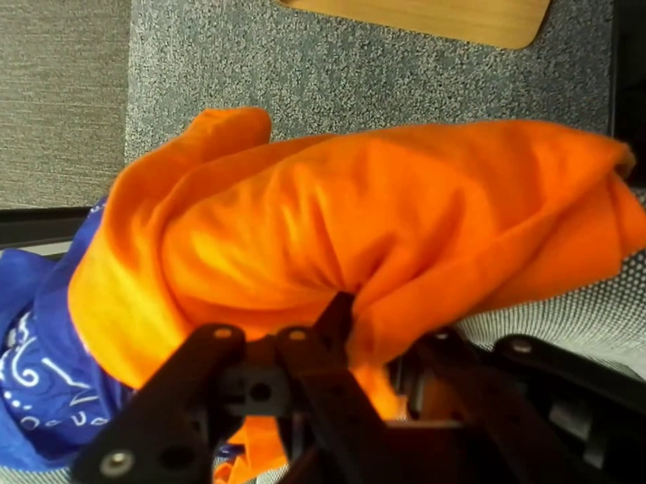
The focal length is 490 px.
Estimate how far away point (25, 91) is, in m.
1.17
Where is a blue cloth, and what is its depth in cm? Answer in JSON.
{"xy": [44, 377], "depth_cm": 18.3}
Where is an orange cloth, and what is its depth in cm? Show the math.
Position in the image: (414, 194)
Opposite edges: (87, 251), (610, 276)
Size in the image = √((610 − 87)² + (276 − 251)²) = 524 px
Actual size ≈ 15.5 cm
Distance from the camera = focal length × actual size ÷ size in the image = 490 × 15.5 ÷ 524 = 14.5 cm
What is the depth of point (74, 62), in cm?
111.8
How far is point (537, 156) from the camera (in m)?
0.13
